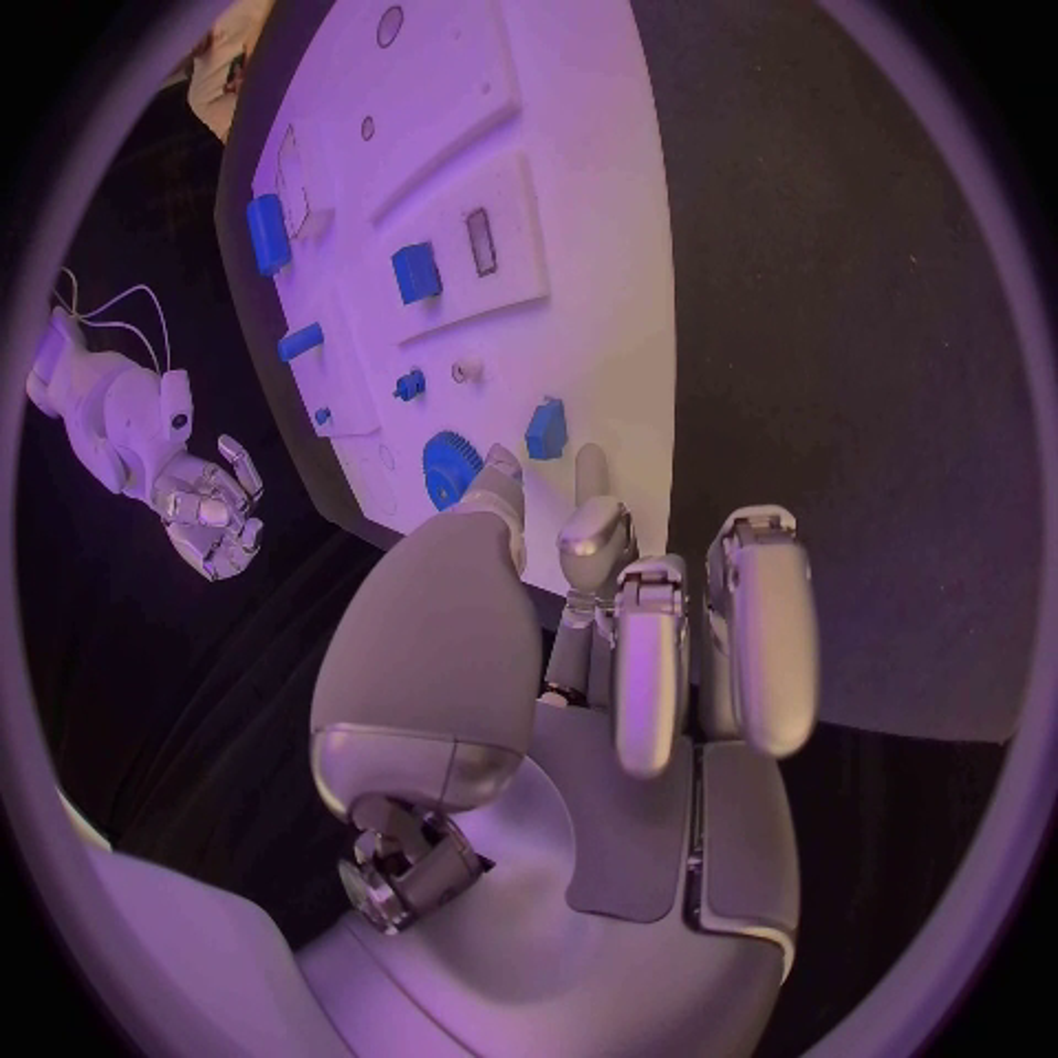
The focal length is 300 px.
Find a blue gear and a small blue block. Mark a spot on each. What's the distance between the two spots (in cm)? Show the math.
Blue gear: pixel (450, 461), depth ≈ 20.4 cm
Small blue block: pixel (417, 274), depth ≈ 12.0 cm
Difference across the image ≈ 6.1 cm
Depth difference = 20.4 − 12.0 = 8.4 cm
Straight-line distance = √(difference across the image² + depth difference²) = √(6.1² + 8.4²) = 10.4 cm
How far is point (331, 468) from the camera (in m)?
0.405
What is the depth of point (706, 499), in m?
0.139
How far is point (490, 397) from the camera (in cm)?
17.2
